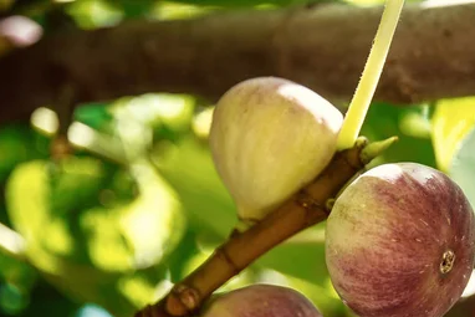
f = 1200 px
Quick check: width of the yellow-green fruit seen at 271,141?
Edge to edge, the yellow-green fruit seen at 271,141 spans 3.7 cm.
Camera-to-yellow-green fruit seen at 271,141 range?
From the viewpoint of this photo, the yellow-green fruit seen at 271,141 is 36.2 cm away.
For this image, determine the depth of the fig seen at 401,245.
From the viewpoint of this photo, the fig seen at 401,245 is 32.4 cm away.
